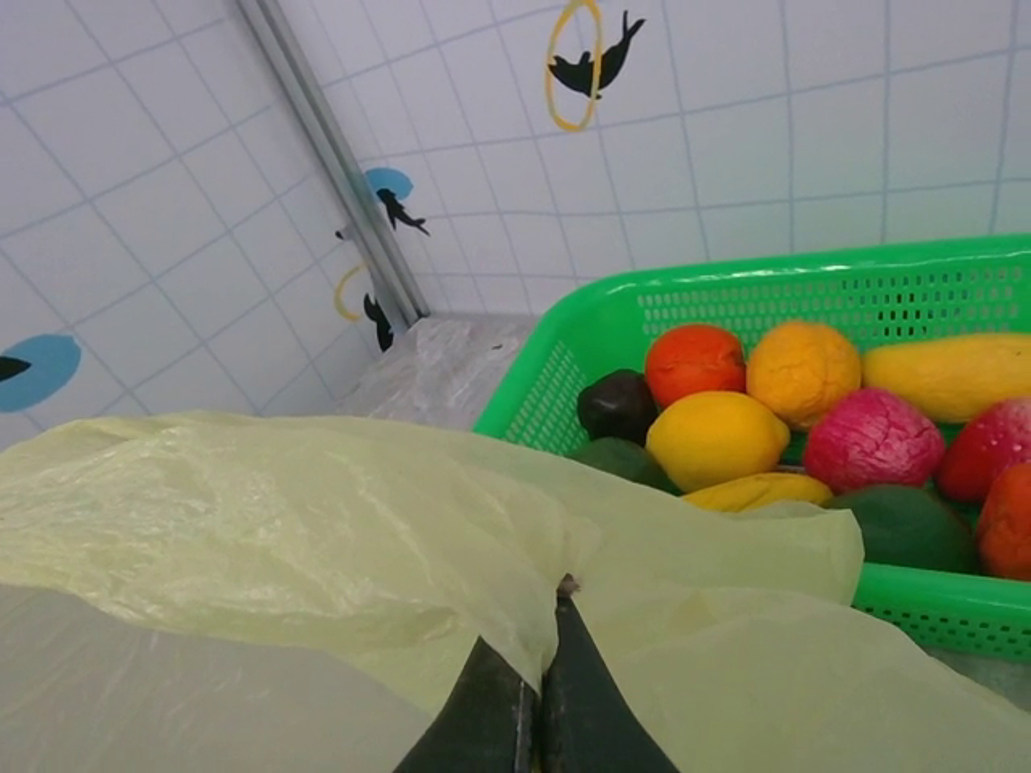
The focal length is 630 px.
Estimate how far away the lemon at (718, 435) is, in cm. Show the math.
Real size: about 8.3 cm
Endpoints: (651, 453), (779, 419)
Size in the image = sqrt((779 - 651)^2 + (453 - 419)^2) = 132 px
Distance from the camera = focal length * real size / size in the image = 630 * 8.3 / 132 = 39.6 cm
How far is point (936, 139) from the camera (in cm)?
41.4
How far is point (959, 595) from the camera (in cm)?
23.4
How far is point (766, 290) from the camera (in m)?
0.45
